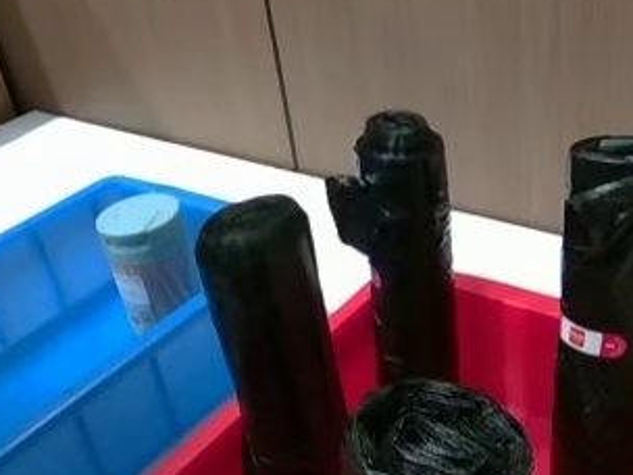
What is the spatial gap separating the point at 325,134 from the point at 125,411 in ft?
1.073

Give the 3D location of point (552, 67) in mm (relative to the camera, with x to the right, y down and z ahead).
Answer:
(148, -106, 509)

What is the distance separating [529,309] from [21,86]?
2.294 feet

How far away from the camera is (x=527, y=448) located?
0.603 feet

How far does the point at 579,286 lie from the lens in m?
0.311

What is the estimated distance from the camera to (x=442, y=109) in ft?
1.898

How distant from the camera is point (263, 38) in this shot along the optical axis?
2.135 ft

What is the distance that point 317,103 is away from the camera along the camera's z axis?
0.651 metres

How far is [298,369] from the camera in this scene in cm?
30.4

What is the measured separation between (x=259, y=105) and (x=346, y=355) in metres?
0.343

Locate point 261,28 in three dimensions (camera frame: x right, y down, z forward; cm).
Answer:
(-4.2, -16.2, 64.6)

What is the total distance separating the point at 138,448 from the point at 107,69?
1.578 feet

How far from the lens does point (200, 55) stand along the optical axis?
70.4cm

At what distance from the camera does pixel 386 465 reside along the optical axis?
7.33 inches

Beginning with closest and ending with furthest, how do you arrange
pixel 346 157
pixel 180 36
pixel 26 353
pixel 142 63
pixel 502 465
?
pixel 502 465 → pixel 26 353 → pixel 346 157 → pixel 180 36 → pixel 142 63

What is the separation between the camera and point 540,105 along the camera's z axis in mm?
527

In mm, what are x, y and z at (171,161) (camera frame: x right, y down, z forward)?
(-130, -68, 758)

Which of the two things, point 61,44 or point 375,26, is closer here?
point 375,26

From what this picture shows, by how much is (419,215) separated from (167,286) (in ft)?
0.633

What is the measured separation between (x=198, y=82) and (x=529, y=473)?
0.597 metres

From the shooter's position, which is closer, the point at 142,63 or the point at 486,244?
the point at 486,244

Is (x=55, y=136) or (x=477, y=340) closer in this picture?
(x=477, y=340)

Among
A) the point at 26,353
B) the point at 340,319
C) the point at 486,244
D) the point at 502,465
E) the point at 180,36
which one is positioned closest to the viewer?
the point at 502,465
